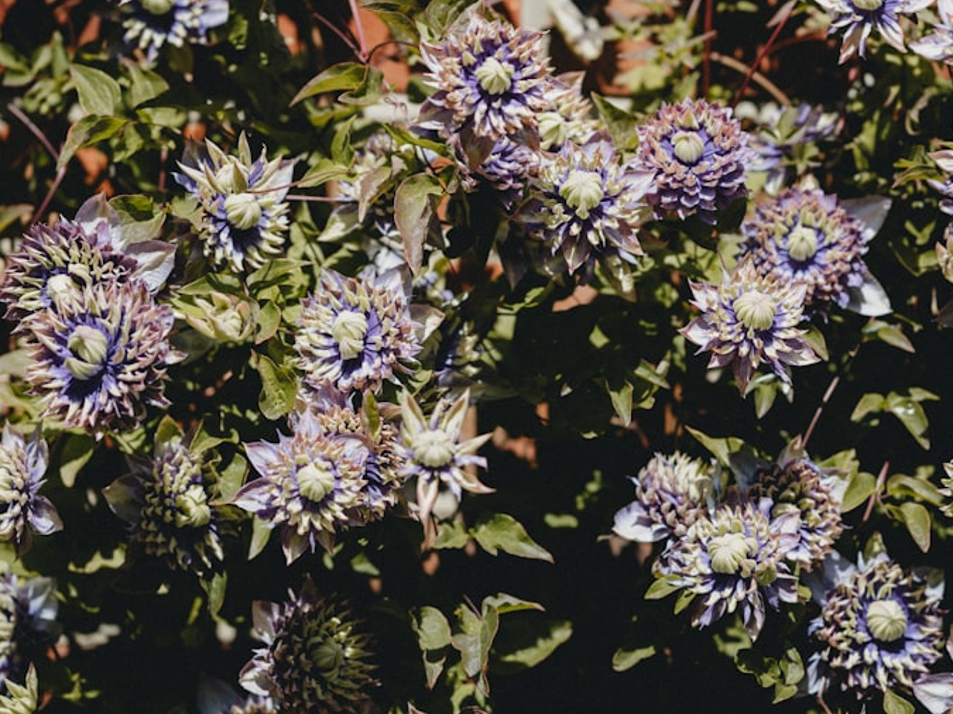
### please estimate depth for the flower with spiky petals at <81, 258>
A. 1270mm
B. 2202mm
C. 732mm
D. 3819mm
C.

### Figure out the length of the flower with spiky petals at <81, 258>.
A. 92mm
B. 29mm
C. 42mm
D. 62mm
A.

